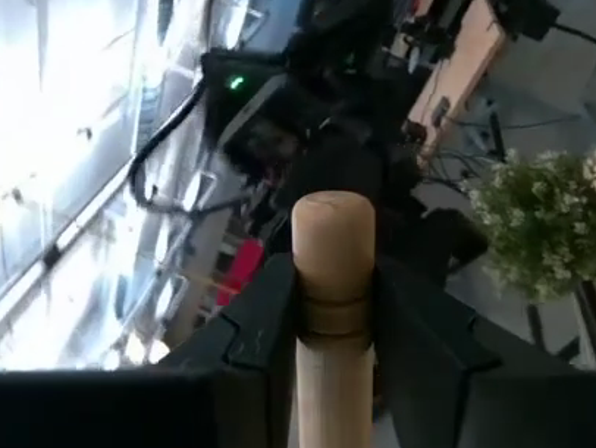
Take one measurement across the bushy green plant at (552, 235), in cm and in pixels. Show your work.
True size ≈ 15.3 cm
Edges: (533, 160), (567, 292)
Size in pixels = √((567 − 533)² + (292 − 160)²) = 136 px
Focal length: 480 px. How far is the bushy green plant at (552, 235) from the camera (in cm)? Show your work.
Depth = focal length × true size / size in pixels = 480 × 15.3 / 136 = 54.0 cm
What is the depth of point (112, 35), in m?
3.897
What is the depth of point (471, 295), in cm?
285.5
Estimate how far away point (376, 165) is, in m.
0.244
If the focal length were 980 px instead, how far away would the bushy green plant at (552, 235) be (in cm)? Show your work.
Depth = focal length × true size / size in pixels = 980 × 15.3 / 136 = 110.2 cm
